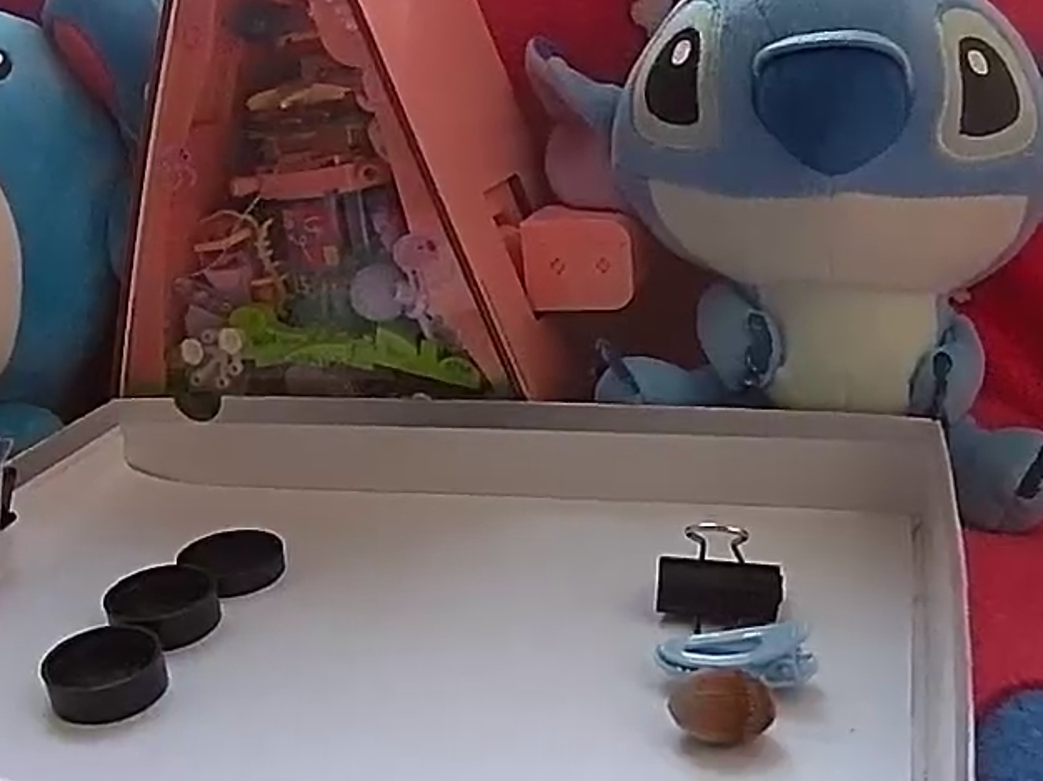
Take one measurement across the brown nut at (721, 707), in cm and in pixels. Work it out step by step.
Actual size ≈ 2.4 cm
Edges: (672, 713), (773, 702)
Size in the image = sqrt((773 - 672)^2 + (713 - 702)^2) = 102 px
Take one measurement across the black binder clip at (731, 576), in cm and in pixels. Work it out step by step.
Actual size ≈ 3.4 cm
Edges: (657, 576), (782, 576)
Size in the image = 782 - 657 = 125 px
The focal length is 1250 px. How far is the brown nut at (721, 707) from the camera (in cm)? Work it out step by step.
Distance from the camera = focal length * actual size / size in the image = 1250 * 2.4 / 102 = 29.4 cm
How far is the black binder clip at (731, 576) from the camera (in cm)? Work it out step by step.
Distance from the camera = focal length * actual size / size in the image = 1250 * 3.4 / 125 = 34.0 cm
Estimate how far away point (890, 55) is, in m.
0.347
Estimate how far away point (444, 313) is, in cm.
41.6
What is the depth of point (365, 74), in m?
0.382
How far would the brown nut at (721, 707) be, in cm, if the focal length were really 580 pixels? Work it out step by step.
Distance from the camera = focal length * actual size / size in the image = 580 * 2.4 / 102 = 13.6 cm
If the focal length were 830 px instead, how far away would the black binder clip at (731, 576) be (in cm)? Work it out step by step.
Distance from the camera = focal length * actual size / size in the image = 830 * 3.4 / 125 = 22.6 cm
